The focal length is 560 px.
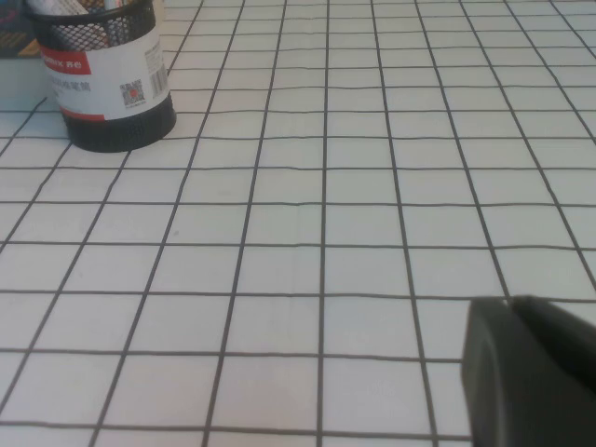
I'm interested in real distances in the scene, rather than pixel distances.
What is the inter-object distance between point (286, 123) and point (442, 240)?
0.169 meters

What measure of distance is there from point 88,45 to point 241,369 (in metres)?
0.235

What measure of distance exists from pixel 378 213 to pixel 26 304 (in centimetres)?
20.8

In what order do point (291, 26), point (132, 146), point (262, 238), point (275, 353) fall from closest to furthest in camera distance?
point (275, 353) → point (262, 238) → point (132, 146) → point (291, 26)

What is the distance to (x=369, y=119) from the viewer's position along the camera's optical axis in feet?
1.437

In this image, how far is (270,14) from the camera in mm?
612

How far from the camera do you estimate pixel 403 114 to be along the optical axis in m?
0.442

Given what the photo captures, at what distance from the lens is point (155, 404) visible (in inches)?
10.07

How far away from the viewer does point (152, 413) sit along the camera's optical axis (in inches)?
9.96

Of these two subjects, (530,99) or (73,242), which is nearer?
(73,242)

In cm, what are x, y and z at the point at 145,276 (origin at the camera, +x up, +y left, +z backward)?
(-2.6, 8.2, -31.8)

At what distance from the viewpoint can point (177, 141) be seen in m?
0.426

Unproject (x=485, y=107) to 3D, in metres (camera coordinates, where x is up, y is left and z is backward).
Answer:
(0.096, -0.153, -0.444)

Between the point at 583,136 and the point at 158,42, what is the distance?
1.020ft

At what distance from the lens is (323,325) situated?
28.6 cm

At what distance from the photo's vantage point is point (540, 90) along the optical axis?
1.514 feet

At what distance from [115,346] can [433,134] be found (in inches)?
10.60

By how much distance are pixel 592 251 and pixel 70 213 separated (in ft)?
1.032

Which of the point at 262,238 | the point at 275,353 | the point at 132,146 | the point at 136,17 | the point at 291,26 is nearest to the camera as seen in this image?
the point at 275,353

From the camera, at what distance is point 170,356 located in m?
0.276

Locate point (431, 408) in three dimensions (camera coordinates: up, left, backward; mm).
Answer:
(-79, -62, -249)

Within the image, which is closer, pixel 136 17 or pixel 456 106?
pixel 136 17

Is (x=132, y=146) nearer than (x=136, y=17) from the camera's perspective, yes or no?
No
